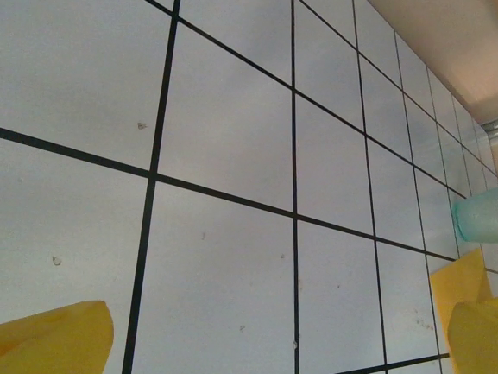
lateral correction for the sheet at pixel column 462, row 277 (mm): right 226
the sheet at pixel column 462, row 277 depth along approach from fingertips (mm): 257
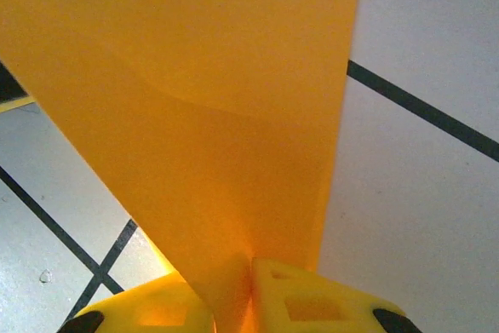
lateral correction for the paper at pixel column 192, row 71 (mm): left 13
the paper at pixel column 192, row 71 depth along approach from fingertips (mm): 36
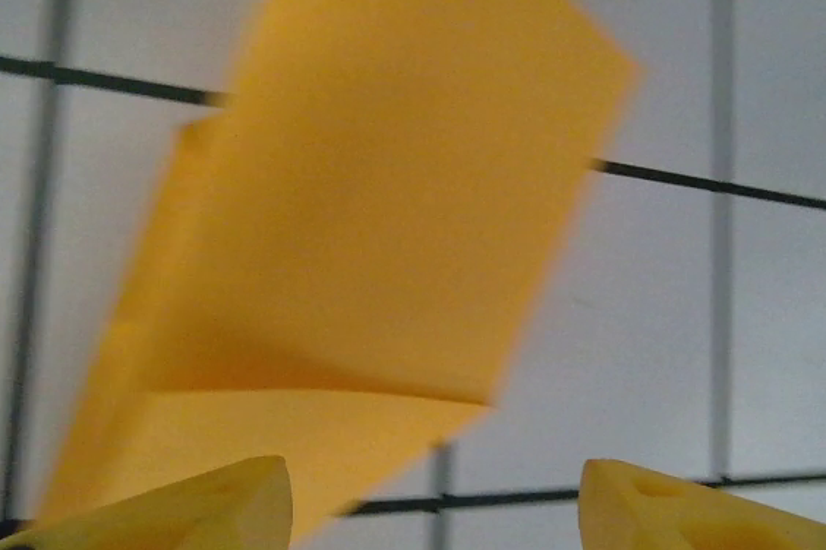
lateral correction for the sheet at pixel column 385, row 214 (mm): left 12
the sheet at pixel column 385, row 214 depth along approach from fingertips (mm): 76
